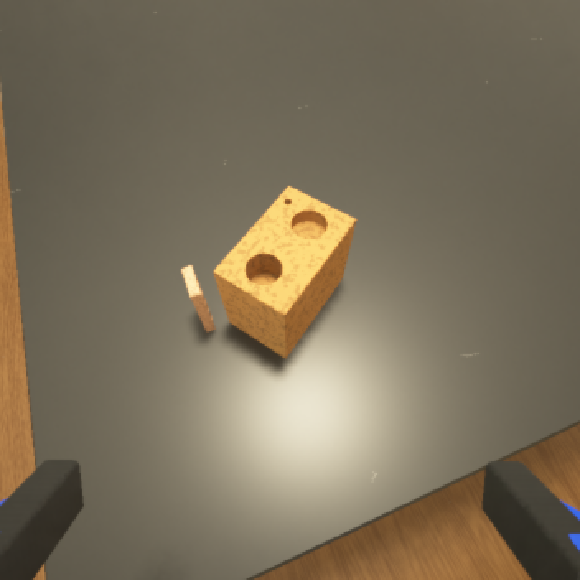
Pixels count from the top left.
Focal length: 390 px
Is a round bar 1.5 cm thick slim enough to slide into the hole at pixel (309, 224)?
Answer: yes
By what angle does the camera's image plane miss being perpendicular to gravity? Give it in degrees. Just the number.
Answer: 29
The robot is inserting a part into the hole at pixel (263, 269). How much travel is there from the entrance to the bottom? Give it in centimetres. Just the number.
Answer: 2.2
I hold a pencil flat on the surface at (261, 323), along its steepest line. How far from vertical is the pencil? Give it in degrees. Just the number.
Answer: 0
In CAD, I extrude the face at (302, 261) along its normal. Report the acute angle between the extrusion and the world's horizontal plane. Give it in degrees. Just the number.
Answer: 90
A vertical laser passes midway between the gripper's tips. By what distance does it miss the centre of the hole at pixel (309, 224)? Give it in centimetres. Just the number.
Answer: 15.4
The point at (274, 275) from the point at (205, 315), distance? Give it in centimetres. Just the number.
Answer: 5.7
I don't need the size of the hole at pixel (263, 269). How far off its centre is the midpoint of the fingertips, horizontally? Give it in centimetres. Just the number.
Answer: 12.1
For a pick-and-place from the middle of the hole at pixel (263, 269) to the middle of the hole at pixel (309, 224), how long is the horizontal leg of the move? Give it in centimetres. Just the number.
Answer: 4.3
